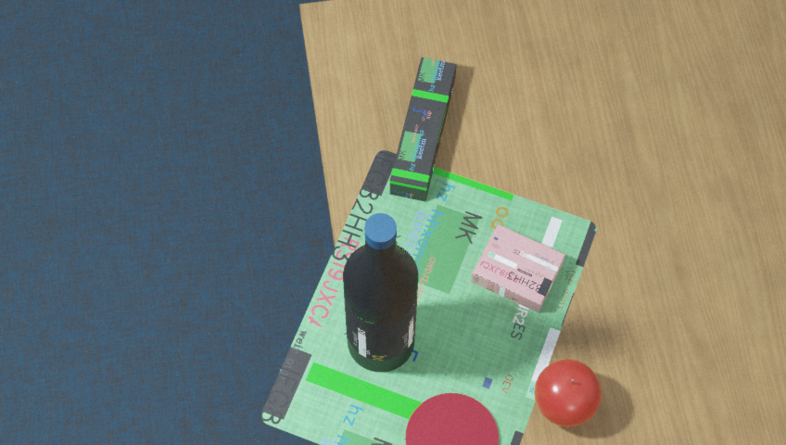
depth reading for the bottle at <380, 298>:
137 centimeters
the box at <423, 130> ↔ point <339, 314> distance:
24 centimeters
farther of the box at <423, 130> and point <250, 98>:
point <250, 98>
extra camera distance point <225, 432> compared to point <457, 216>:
55 centimeters
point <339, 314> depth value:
158 centimeters
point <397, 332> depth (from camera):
145 centimeters
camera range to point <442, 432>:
152 centimeters
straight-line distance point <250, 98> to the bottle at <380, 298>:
113 centimeters
